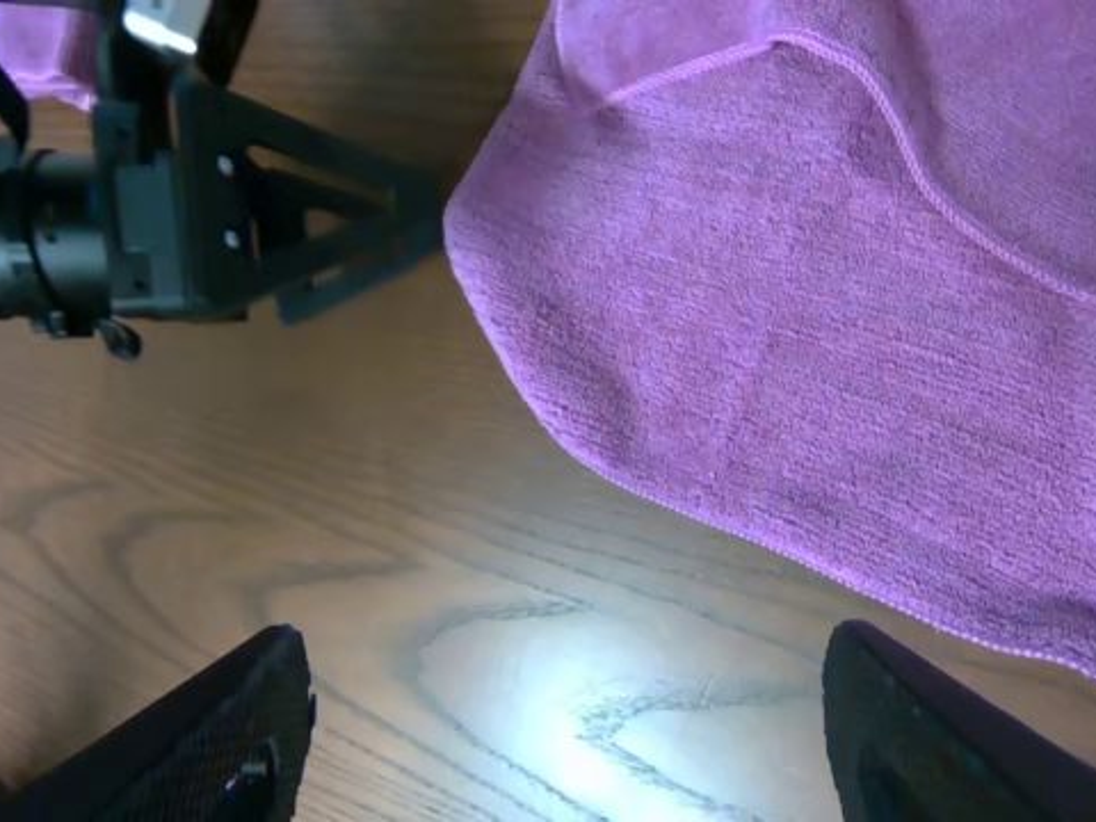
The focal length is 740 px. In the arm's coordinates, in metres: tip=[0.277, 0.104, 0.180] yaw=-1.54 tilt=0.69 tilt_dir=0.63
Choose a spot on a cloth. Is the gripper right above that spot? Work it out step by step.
Cloth: pixel (907, 297)
Where the gripper would land: (782, 564)
Offset right in the image ≈ 0.046 m
Offset up in the image ≈ 0.094 m
Image right, in the arm's axes = (cos(yaw), sin(yaw)) = (cos(-1.54), sin(-1.54)) = (0.031, -1.000)
Image up, in the arm's axes = (-sin(yaw), cos(yaw)) = (1.000, 0.031)
Move = offset right × image right + offset up × image up = 0.046 × (0.031, -1.000) + 0.094 × (1.000, 0.031) = (0.095, -0.043) m
Goal = tip + move = (0.277, 0.104) + (0.095, -0.043) = (0.372, 0.061) m
Distance to move = √(0.095² + (-0.043)²) = 0.104 m
Lined up (within 0.02 m)? 0.104 ≥ 0.02, so no
